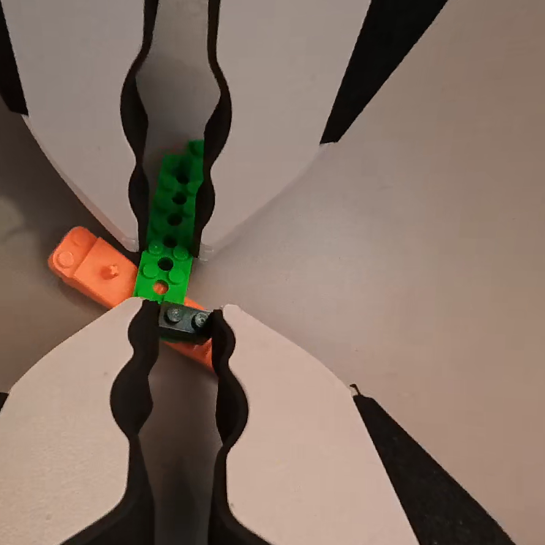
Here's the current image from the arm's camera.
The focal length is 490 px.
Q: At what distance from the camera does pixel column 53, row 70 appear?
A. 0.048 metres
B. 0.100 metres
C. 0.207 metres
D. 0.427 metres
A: B
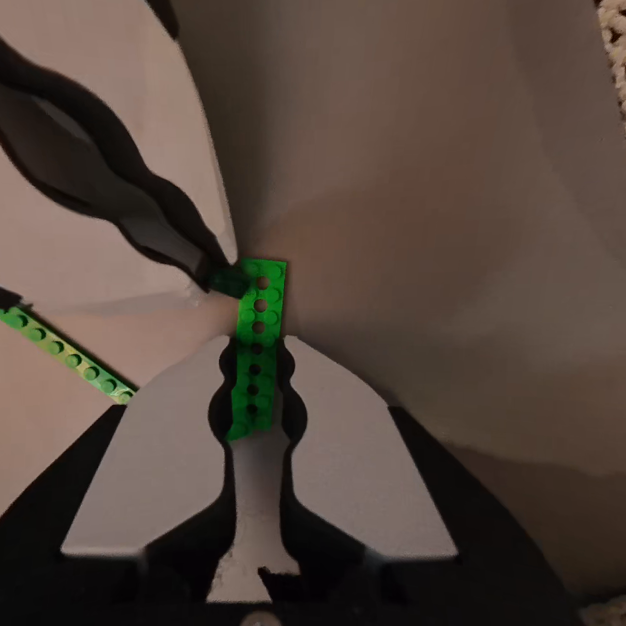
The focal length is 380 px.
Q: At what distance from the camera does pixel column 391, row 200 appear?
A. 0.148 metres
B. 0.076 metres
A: A
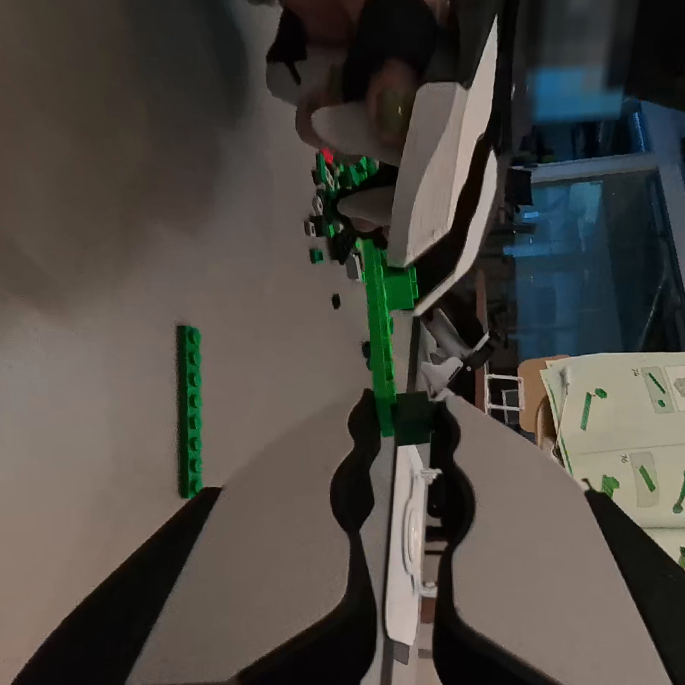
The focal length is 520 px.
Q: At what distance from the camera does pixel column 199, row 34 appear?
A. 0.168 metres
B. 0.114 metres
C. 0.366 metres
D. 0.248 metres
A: D
